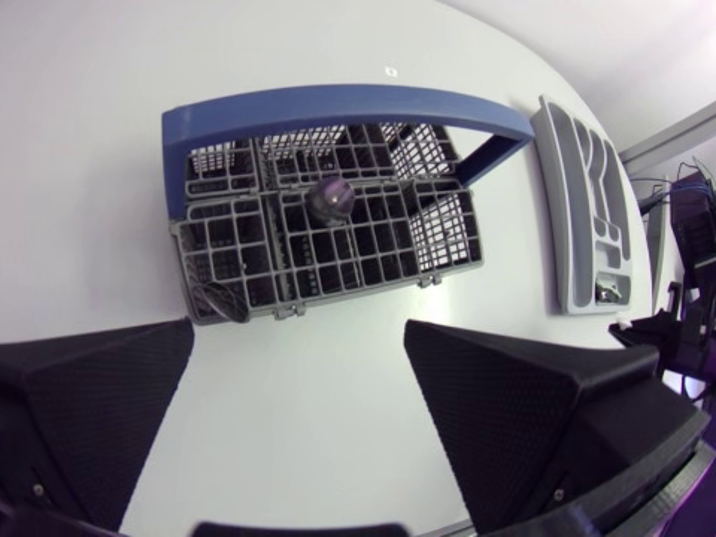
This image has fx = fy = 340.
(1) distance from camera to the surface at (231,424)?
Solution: Roughly 27.6 cm from the viewpoint.
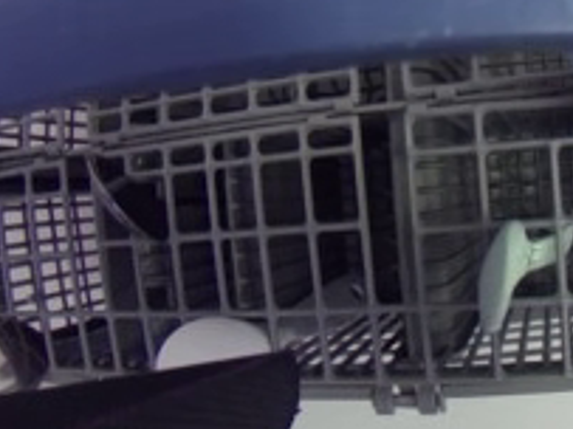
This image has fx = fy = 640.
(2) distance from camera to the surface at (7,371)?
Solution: Roughly 20.0 cm from the viewpoint.
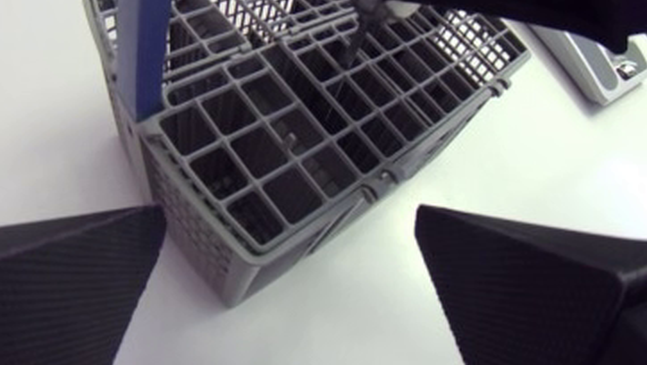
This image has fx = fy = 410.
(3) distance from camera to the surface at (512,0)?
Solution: Roughly 10.1 cm from the viewpoint.
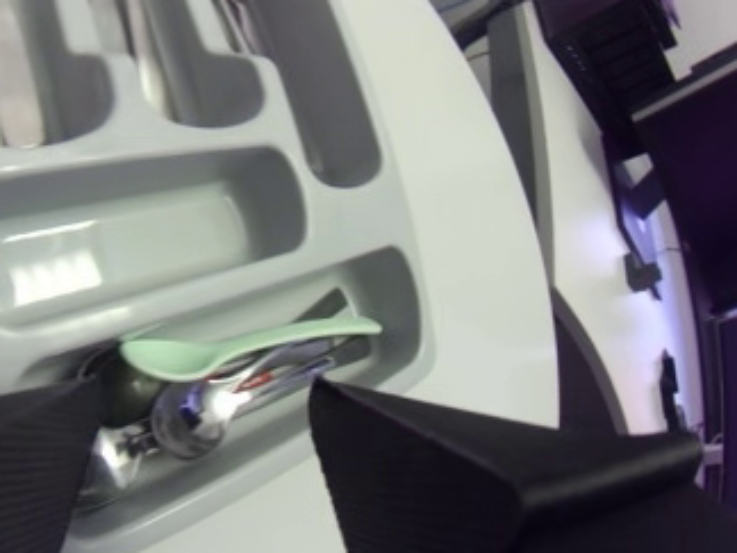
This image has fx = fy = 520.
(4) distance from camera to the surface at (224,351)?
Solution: Roughly 18.9 cm from the viewpoint.
